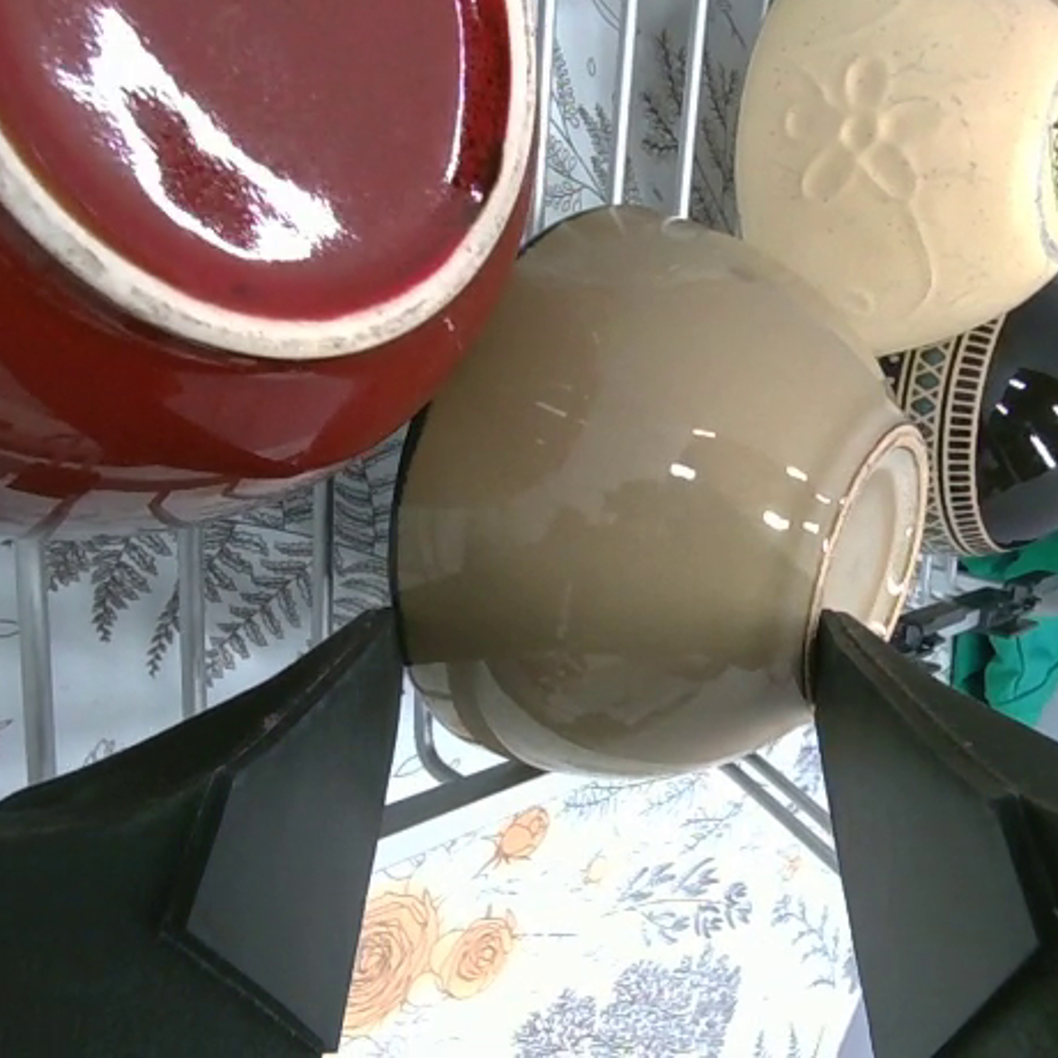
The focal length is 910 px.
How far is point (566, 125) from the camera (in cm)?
24.2
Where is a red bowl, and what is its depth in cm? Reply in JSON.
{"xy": [208, 196], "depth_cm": 7.7}
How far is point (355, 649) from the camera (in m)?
0.12
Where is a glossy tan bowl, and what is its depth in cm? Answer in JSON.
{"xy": [668, 465], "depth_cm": 13.2}
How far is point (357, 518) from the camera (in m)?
0.22
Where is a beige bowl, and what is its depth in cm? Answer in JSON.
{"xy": [923, 132], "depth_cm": 20.8}
